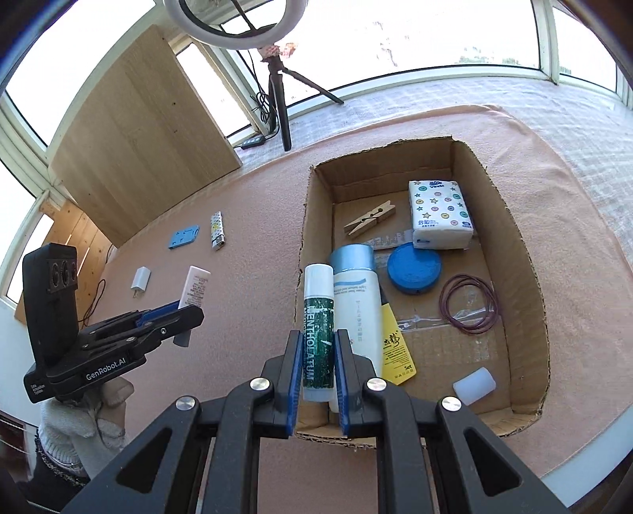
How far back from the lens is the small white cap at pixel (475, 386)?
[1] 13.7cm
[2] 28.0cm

[1]

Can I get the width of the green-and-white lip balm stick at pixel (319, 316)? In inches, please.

0.6in

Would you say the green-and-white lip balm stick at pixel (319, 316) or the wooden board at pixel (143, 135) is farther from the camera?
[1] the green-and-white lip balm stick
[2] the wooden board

[2]

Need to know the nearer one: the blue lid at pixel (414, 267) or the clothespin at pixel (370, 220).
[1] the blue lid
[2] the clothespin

[1]

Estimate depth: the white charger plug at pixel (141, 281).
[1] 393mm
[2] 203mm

[1]

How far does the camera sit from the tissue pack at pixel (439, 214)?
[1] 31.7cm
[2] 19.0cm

[2]

